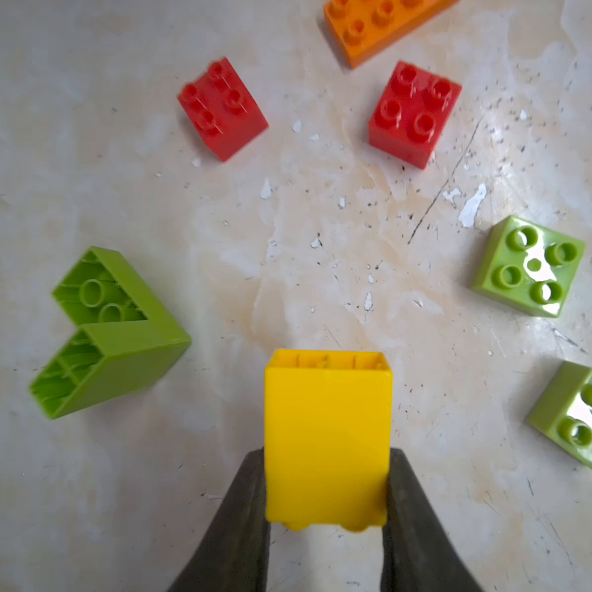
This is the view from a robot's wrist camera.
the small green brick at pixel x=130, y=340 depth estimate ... 13.5cm
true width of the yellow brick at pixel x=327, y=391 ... 3.1cm
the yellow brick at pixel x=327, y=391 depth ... 8.0cm
